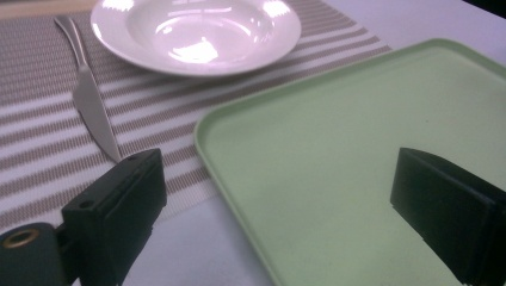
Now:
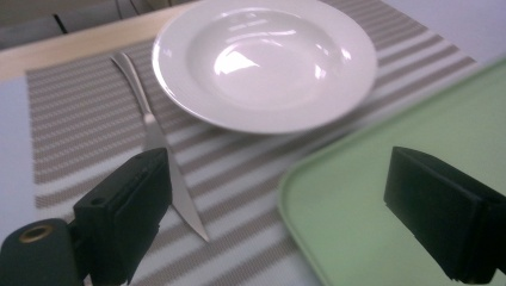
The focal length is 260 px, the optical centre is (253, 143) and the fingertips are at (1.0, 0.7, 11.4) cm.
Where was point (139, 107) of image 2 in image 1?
[75, 60]
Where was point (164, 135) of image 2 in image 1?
[96, 83]
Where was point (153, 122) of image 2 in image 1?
[86, 71]
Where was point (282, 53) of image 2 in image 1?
[219, 26]
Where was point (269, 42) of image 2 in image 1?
[208, 17]
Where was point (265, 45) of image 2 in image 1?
[204, 20]
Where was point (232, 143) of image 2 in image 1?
[162, 94]
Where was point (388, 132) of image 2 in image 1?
[308, 93]
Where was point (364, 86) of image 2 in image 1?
[286, 47]
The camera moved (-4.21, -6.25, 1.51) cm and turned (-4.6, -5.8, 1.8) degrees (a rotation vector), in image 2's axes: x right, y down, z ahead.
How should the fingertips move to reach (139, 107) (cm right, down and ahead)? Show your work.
Match in image 1: (75, 60)
Lens distortion: small
Without the rotation = (75, 60) rotated by (4.6, 5.8, -1.8) degrees = (104, 47)
Shift in y = 47 - 107 = -60 px
Pixels from centre = 47 - 143 = -96 px
Depth = (focal length * move down - pixels from centre * move ahead) / shift = (260 * (-6.25) - (-96) * 1.51) / (-60) = (-1625 - (-144.96)) / (-60) = -1480.04 / (-60) = 24.7 cm
Right of the camera = (x - centre x) * depth / focal length = (139 - 253) * 24.7 / 260 = -10.8 cm
Down from the camera = (y - centre y) * depth / focal length = (107 - 143) * 24.7 / 260 = -3.4 cm
From the fingertips = (right, down, depth) - fingertips = (-10.8, -3.4, 24.7) - (1.0, 0.7, 11.4) = (-11.8, -4.1, 13.3) cm
Is that point where the fingertips would close? no
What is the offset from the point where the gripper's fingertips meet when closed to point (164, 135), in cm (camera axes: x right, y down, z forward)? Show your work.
Match in image 1: (96, 83)
Lens distortion: small
Without the rotation = (96, 83) rotated by (4.6, 5.8, -1.8) degrees = (125, 69)
Shift in y = 69 - 135 = -66 px
Pixels from centre = 69 - 143 = -74 px
Depth = (focal length * move down - pixels from centre * move ahead) / shift = (260 * (-6.25) - (-74) * 1.51) / (-66) = (-1625 - (-111.74)) / (-66) = -1513.26 / (-66) = 22.9 cm
Right of the camera = (x - centre x) * depth / focal length = (164 - 253) * 22.9 / 260 = -7.8 cm
Down from the camera = (y - centre y) * depth / focal length = (135 - 143) * 22.9 / 260 = -0.7 cm
From the fingertips = (right, down, depth) - fingertips = (-7.8, -0.7, 22.9) - (1.0, 0.7, 11.4) = (-8.8, -1.4, 11.5) cm
Is that point where the fingertips would close? no
